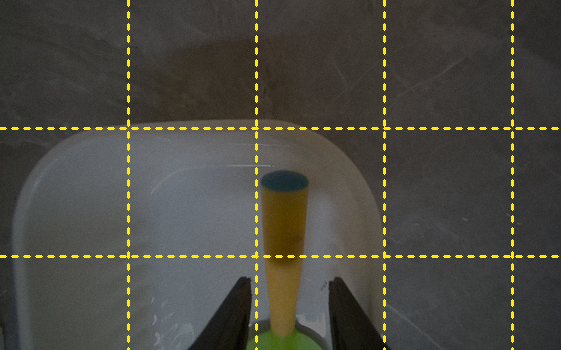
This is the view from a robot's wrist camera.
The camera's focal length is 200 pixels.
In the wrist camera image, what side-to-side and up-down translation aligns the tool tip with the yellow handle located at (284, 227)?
0.1 cm left and 1.6 cm up to line up with the yellow handle located at (284, 227).
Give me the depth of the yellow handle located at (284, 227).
Roughly 10.8 cm.
